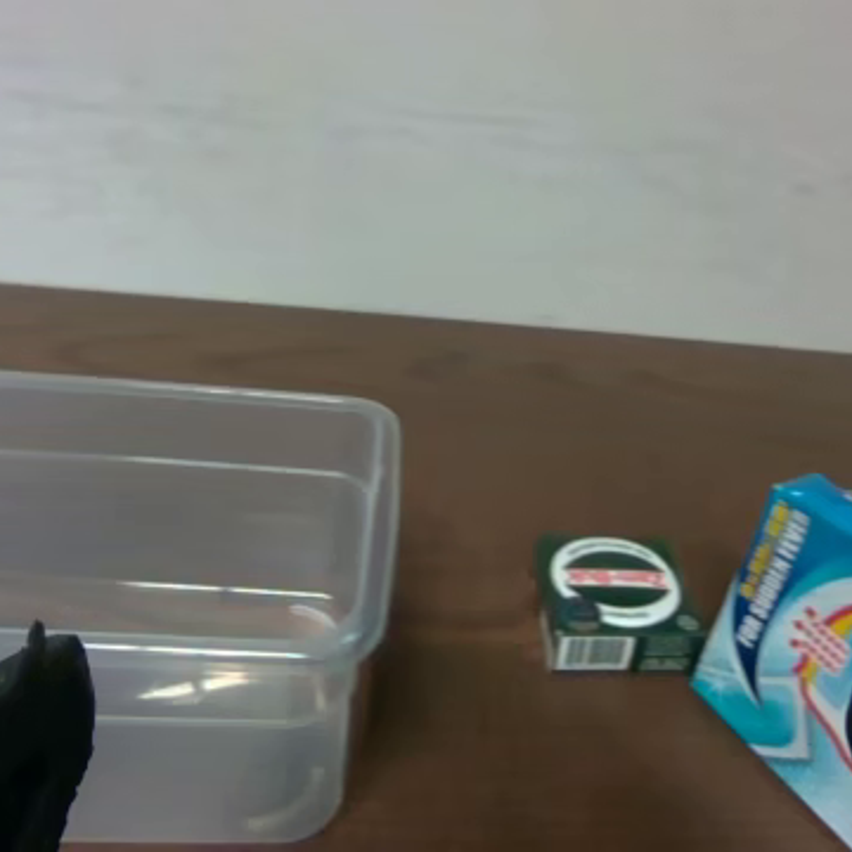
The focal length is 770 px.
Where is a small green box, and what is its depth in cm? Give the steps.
Pixel: (621, 616)
Opposite edges: (543, 603), (687, 603)
Span in the image = 687 − 543 = 144 px
Real span ≈ 6.2 cm
Depth = focal length × real span / span in the image = 770 × 6.2 / 144 = 33.2 cm
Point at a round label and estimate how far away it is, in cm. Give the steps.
Pixel: (609, 571)
Opposite edges: (566, 545), (670, 615)
Span in the image = √((670 − 566)² + (615 − 545)²) = 125 px
Real span ≈ 5.5 cm
Depth = focal length × real span / span in the image = 770 × 5.5 / 125 = 33.9 cm
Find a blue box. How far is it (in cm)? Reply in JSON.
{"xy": [850, 583], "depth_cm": 25.4}
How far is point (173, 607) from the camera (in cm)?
32.9
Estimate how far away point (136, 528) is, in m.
0.324
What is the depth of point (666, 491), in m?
0.439
